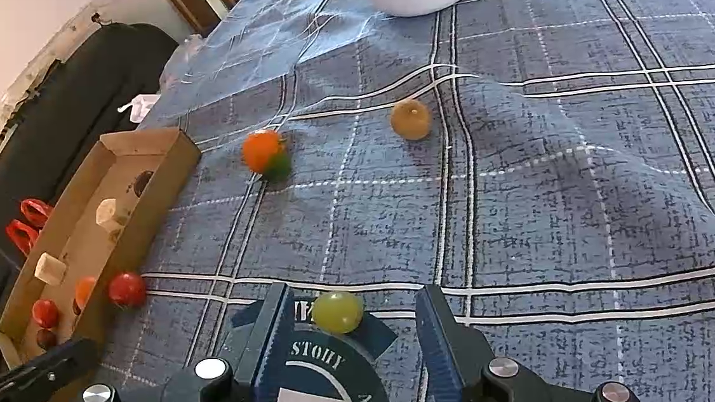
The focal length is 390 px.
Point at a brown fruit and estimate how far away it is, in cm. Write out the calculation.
Position in the image: (409, 119)
Endpoints: (410, 98), (410, 140)
Size in pixels = 140 - 98 = 42 px
Real size ≈ 2.6 cm
Depth = focal length * real size / size in pixels = 390 * 2.6 / 42 = 24.1 cm
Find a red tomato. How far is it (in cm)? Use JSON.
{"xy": [126, 288], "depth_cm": 26.8}
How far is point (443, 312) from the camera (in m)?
0.100
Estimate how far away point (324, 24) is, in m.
0.400
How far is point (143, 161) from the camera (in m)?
0.415
